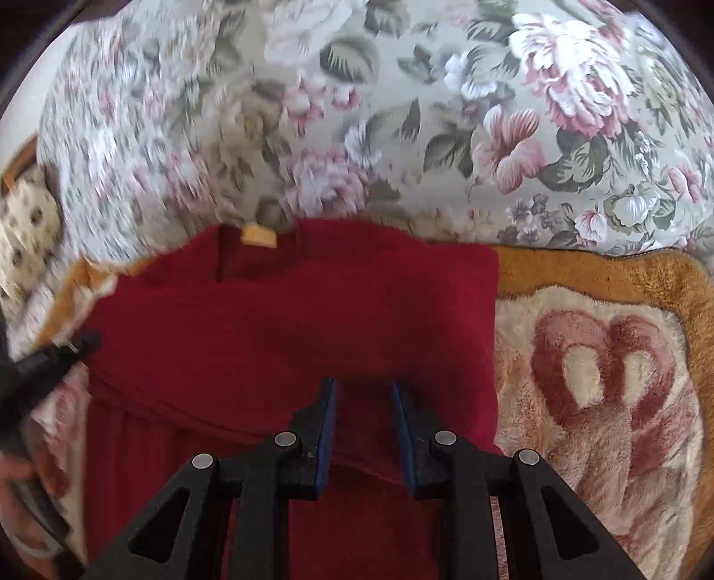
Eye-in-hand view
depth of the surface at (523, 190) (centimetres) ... 17
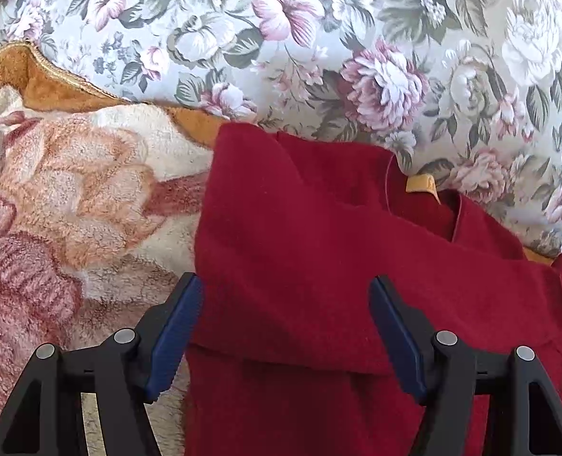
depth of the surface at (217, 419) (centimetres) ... 12
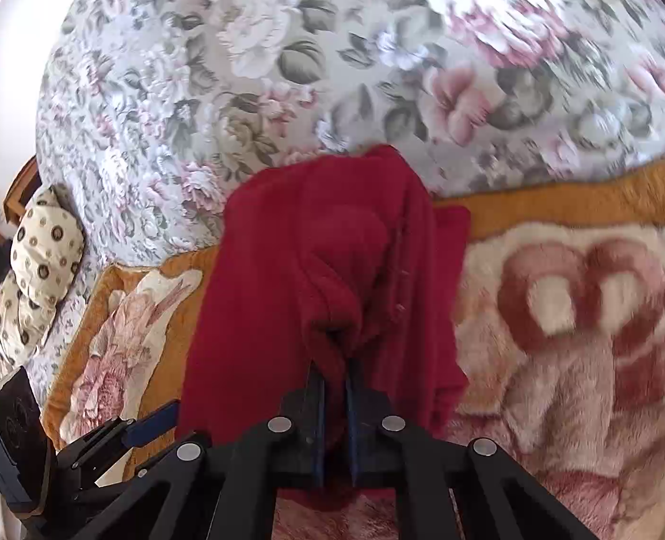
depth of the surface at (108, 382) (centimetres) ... 35
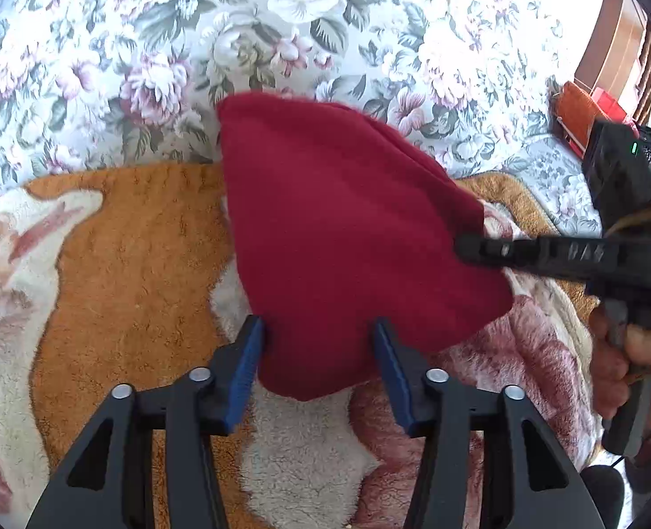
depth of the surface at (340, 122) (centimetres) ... 18
